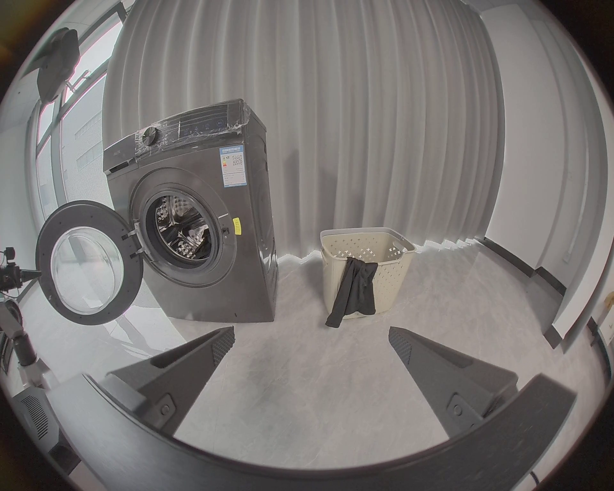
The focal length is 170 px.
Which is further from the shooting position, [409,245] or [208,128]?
[409,245]

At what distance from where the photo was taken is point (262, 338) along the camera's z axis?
2.120 feet

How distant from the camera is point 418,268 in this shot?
1047 millimetres

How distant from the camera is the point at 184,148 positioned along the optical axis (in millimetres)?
354

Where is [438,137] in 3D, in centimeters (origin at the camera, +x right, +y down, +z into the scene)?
(95.3, -78.0, 86.6)

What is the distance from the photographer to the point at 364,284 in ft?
1.853

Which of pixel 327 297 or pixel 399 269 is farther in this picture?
pixel 327 297

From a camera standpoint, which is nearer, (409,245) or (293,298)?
(409,245)

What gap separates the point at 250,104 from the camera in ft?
2.298

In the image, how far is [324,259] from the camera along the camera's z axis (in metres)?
0.670

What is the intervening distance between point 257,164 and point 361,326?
787 millimetres

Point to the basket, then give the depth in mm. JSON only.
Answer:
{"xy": [367, 253], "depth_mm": 844}

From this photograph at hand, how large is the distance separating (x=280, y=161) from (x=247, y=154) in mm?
601

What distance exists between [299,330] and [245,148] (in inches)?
28.13

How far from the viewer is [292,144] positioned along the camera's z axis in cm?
85.0

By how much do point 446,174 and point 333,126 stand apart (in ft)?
3.252

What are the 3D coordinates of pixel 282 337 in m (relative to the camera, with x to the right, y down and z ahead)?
(-0.105, 0.397, 0.652)

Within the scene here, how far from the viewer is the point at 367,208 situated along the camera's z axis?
3.436 feet
